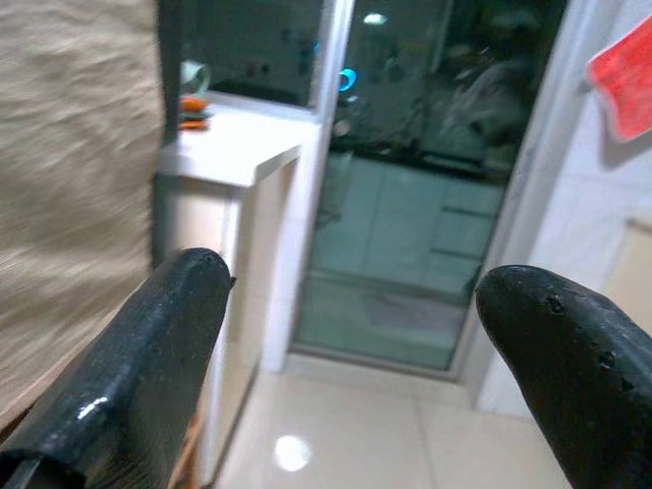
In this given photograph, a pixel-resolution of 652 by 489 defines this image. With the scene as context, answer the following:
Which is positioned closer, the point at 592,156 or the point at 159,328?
the point at 159,328

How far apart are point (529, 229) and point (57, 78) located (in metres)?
1.040

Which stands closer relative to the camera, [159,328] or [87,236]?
[159,328]

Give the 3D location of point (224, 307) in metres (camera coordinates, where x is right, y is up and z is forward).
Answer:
(-0.024, -0.016, 0.098)

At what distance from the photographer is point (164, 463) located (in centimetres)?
6.5

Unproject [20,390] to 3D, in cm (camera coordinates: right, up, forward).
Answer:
(-22.2, -11.0, 30.1)

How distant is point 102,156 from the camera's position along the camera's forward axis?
342 millimetres

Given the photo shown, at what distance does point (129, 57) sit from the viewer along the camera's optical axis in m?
0.354

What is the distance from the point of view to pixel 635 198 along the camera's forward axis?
0.938 metres

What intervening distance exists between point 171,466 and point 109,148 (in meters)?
0.344

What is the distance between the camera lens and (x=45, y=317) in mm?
314

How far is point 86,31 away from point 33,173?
11.2 centimetres

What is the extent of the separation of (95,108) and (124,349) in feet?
1.066

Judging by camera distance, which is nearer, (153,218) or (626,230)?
(153,218)

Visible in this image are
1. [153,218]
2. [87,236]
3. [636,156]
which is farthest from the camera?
[636,156]

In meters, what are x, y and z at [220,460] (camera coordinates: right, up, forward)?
(-0.239, -0.507, 0.941)

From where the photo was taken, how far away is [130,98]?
1.202ft

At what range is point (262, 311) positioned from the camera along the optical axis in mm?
1078

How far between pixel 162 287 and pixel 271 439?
106.3cm

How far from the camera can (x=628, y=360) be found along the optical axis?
62 millimetres

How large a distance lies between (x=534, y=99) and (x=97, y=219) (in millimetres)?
1037

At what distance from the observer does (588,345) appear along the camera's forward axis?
2.65 inches

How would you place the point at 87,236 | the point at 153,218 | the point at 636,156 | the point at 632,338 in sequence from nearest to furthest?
the point at 632,338 < the point at 87,236 < the point at 153,218 < the point at 636,156
